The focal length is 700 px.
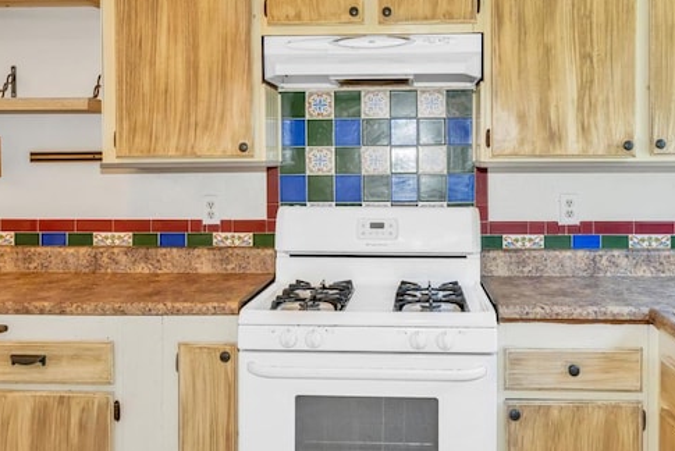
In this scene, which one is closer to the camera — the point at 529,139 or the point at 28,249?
the point at 529,139

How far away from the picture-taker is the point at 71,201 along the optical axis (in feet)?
8.49

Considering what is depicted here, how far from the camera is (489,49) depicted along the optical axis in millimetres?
2093

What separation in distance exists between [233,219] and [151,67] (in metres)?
0.61

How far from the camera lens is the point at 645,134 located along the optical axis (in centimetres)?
207

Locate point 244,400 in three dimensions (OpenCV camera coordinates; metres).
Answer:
(-0.25, 0.46, 1.88)

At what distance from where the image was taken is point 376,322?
1813 mm

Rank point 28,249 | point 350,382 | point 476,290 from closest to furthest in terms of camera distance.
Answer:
point 350,382, point 476,290, point 28,249

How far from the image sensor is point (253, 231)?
253 centimetres

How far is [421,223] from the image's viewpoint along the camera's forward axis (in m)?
2.33

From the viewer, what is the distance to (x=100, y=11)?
2297 mm

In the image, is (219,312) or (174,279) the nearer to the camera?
(219,312)

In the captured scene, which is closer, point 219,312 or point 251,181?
point 219,312

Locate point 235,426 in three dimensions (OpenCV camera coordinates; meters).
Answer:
(-0.28, 0.55, 1.93)

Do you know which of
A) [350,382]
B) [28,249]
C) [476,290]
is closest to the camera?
[350,382]

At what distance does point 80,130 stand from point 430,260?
1.35 meters

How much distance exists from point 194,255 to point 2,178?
0.76m

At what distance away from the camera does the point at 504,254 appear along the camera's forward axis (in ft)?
7.91

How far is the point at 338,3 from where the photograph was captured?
2144mm

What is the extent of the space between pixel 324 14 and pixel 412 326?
1.00 m

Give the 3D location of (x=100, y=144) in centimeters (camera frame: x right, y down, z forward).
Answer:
(-85, -29, 257)

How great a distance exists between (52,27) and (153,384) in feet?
4.52

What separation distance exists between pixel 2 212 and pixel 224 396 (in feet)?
4.09
